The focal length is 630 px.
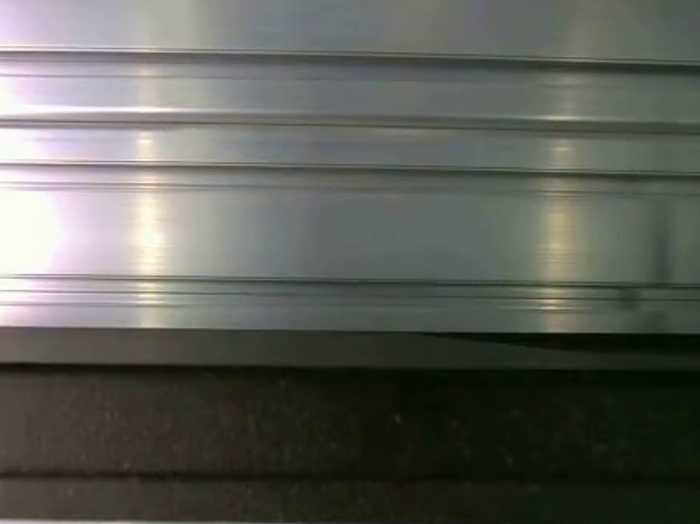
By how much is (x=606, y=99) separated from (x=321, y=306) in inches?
5.01

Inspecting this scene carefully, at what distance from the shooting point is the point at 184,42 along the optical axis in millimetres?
227

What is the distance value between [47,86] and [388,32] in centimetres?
12.3

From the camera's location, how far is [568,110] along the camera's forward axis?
0.234 metres

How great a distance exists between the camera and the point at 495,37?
234 mm

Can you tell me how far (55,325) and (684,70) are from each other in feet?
0.815

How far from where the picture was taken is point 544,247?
0.236m

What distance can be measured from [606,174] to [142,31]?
6.89 inches

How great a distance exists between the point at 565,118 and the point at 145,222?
155mm

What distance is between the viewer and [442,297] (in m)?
0.235

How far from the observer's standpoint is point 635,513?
48 mm

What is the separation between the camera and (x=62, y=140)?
22.3cm

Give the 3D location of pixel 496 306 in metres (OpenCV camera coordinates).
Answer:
(0.054, 0.017, 0.237)

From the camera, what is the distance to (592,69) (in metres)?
0.237

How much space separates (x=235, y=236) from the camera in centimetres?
22.8

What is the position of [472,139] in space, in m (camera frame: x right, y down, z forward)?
(0.044, -0.044, 0.232)

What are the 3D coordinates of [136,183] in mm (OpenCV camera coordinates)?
(-77, -28, 225)

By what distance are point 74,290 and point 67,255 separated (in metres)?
0.013
